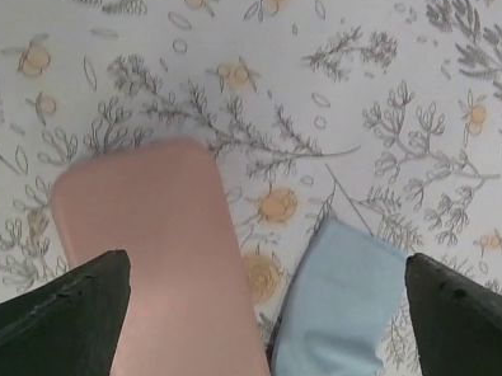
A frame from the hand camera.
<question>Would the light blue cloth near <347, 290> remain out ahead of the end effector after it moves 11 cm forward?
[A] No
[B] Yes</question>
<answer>A</answer>
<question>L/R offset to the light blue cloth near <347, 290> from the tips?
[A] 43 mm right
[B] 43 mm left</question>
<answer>A</answer>
